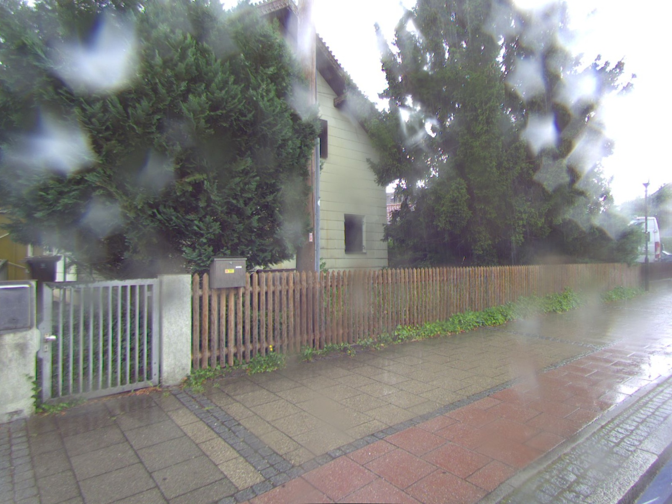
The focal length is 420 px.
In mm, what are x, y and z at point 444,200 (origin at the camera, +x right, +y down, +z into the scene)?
(2328, -1057, 8844)

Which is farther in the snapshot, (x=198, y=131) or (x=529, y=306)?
(x=529, y=306)

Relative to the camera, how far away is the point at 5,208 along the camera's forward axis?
5.43 meters

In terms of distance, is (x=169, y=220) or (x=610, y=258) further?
(x=610, y=258)

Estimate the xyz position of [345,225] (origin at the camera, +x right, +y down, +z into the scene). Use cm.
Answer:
(28, -75, 1238)

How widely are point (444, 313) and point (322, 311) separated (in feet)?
6.83

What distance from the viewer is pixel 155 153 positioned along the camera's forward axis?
4.20 m

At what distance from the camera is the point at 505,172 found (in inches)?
347

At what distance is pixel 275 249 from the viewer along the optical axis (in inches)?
210

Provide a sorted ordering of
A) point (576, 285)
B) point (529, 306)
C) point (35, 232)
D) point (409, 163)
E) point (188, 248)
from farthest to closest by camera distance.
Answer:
point (576, 285) > point (409, 163) > point (529, 306) > point (35, 232) > point (188, 248)

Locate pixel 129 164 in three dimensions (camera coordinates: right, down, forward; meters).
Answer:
(-2.12, -0.86, 4.38)

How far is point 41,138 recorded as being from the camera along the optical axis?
3944 mm

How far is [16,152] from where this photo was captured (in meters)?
4.09

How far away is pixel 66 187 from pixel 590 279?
11797 millimetres

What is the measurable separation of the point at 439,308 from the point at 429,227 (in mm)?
4458

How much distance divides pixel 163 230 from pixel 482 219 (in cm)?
692

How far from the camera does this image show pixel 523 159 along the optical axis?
33.6ft

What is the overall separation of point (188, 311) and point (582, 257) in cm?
1226

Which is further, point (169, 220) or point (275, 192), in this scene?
point (275, 192)

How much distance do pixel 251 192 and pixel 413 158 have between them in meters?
5.91

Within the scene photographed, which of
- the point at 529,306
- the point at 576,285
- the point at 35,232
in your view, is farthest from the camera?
the point at 576,285

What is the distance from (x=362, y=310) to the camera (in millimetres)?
7007

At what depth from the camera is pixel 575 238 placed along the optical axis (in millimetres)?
12873
